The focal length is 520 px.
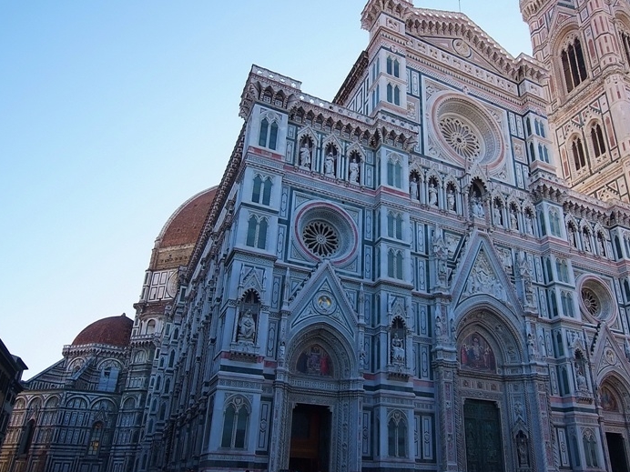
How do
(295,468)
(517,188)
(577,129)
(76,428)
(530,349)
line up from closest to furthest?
1. (295,468)
2. (530,349)
3. (517,188)
4. (577,129)
5. (76,428)

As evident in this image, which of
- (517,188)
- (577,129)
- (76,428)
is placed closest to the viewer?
(517,188)

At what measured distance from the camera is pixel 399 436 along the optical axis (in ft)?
68.0

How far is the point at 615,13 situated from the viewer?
45.6m

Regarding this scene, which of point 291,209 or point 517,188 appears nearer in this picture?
point 291,209

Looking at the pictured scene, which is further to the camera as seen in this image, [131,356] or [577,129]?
[131,356]

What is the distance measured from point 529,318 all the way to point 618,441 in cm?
927

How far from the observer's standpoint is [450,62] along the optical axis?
110ft

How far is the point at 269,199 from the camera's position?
23.0 meters

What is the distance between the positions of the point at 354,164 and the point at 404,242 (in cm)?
489

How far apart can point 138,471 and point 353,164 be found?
96.4ft

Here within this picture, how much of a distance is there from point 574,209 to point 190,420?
25.9 meters

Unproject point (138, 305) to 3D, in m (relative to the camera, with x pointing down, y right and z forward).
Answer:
(7.50, -18.60, 57.05)

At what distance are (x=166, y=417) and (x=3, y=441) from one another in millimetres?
24296

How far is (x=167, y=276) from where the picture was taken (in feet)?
195

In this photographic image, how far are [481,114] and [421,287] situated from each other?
14.3m

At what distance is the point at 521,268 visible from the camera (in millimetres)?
27618

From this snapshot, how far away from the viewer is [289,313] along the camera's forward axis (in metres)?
21.4

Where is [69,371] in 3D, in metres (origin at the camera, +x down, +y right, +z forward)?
(14.70, -26.18, 57.60)

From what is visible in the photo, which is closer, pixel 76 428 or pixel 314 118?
pixel 314 118

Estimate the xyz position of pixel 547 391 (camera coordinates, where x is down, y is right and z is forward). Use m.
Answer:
(7.79, 11.67, 24.73)

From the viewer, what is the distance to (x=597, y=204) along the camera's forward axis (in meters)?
33.0

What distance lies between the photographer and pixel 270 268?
2170 cm
